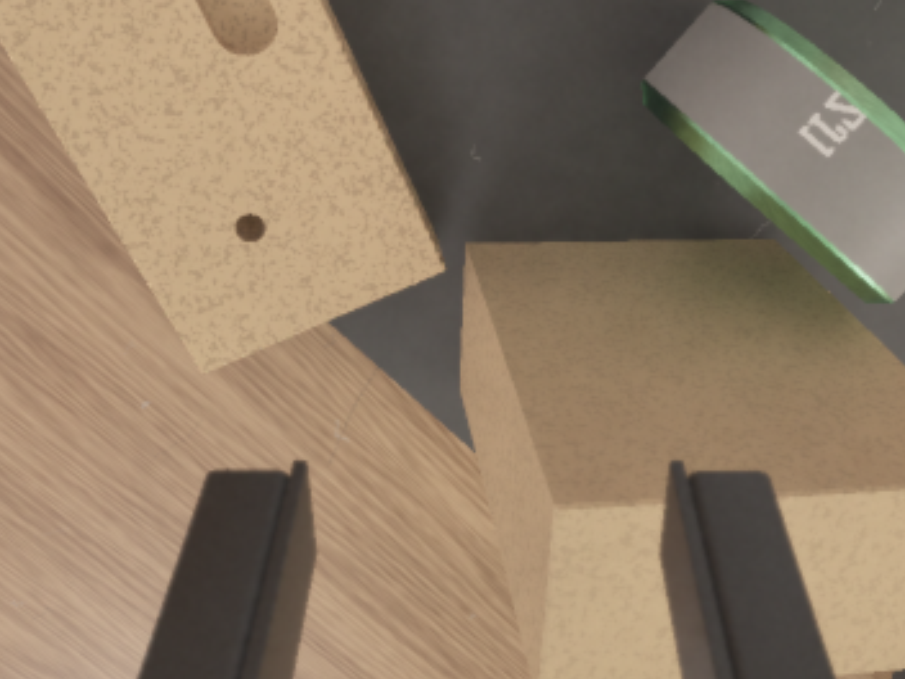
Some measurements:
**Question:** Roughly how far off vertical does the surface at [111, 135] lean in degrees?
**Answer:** 90

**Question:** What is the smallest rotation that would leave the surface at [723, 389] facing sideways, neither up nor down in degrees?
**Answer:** 0

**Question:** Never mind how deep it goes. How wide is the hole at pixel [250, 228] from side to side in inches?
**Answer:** 0.3

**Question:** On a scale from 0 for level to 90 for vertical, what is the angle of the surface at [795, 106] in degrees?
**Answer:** 40

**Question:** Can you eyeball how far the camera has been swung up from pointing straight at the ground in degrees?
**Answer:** 29

